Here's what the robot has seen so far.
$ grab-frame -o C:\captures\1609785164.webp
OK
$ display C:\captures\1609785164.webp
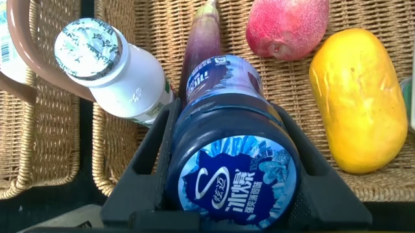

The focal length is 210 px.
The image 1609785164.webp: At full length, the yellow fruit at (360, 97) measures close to 11.5 centimetres.
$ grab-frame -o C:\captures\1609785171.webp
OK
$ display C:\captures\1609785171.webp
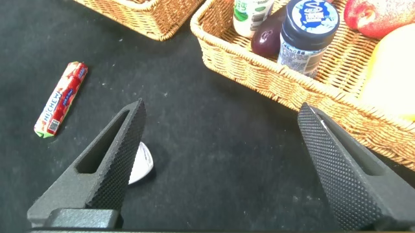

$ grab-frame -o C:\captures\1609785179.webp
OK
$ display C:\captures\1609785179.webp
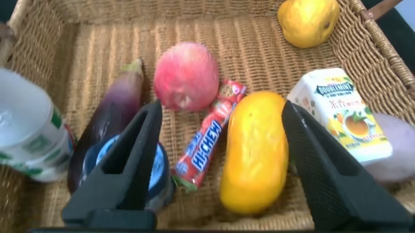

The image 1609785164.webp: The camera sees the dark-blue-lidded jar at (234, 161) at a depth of 6.9 centimetres.
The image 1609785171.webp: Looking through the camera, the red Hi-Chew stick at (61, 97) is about 32.9 centimetres away.
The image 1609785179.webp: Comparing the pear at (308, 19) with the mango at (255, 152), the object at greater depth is the pear.
